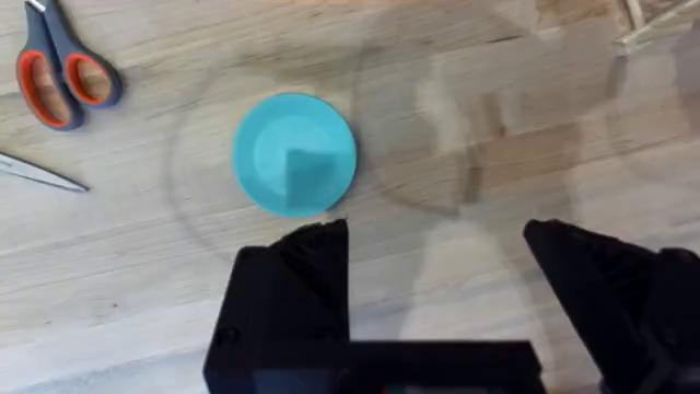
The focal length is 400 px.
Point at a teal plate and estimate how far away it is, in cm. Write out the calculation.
Position in the image: (295, 152)
Edges: (233, 155), (356, 155)
Apparent span = 356 - 233 = 123 px
Actual span ~ 11.3 cm
Distance from the camera = focal length * actual span / apparent span = 400 * 11.3 / 123 = 36.7 cm
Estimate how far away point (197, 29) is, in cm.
35.0
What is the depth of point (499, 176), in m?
0.399
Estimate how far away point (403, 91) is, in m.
0.374
